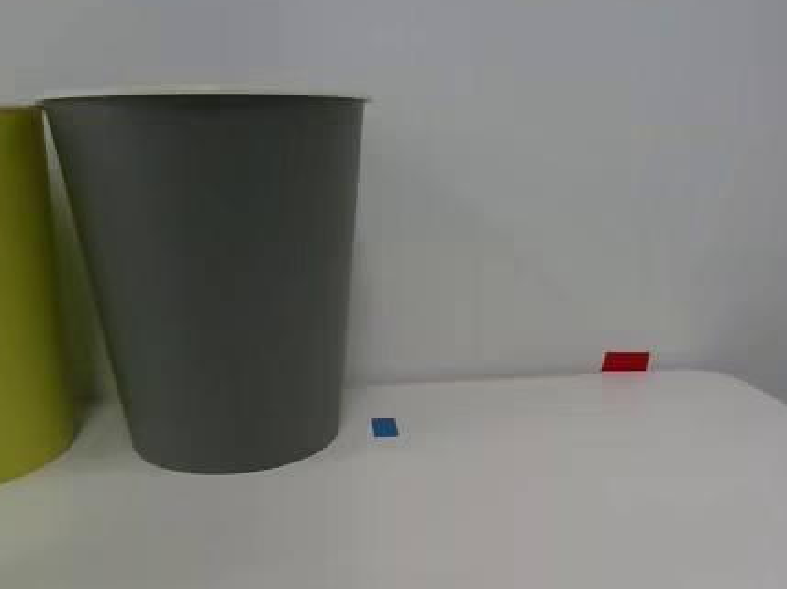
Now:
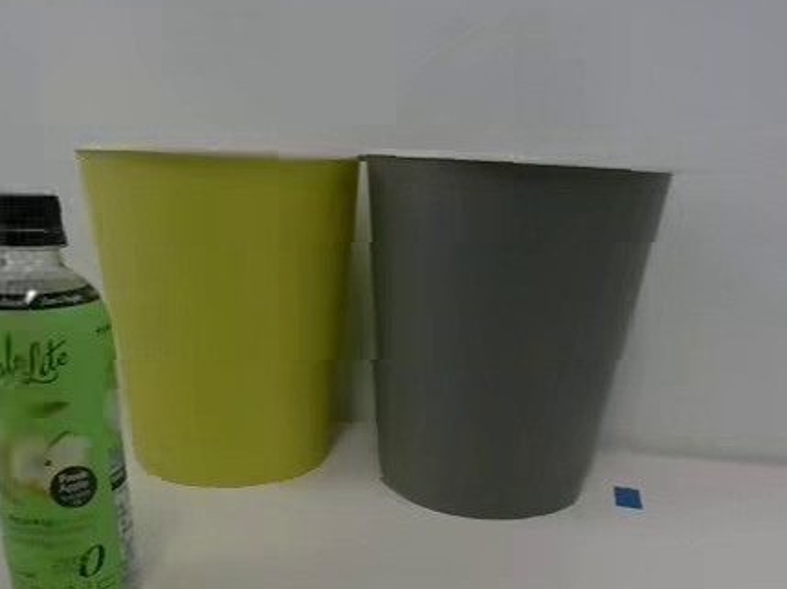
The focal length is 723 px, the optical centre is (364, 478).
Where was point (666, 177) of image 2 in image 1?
[358, 103]
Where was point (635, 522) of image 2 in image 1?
[395, 449]
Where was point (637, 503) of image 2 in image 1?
[394, 431]
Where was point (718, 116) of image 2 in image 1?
[402, 47]
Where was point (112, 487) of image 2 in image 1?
out of view
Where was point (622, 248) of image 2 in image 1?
[326, 180]
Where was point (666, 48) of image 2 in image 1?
out of view
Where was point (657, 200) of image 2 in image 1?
[353, 129]
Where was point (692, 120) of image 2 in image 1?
[379, 52]
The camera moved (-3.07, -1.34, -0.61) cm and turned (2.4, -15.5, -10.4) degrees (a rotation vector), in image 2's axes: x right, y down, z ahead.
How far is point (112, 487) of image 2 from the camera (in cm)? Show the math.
Same point in image 1: out of view, so can't triangulate
Depth ≈ 35.6 cm
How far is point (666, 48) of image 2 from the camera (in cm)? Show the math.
Same point in image 1: out of view, so can't triangulate
Depth ≈ 50.3 cm
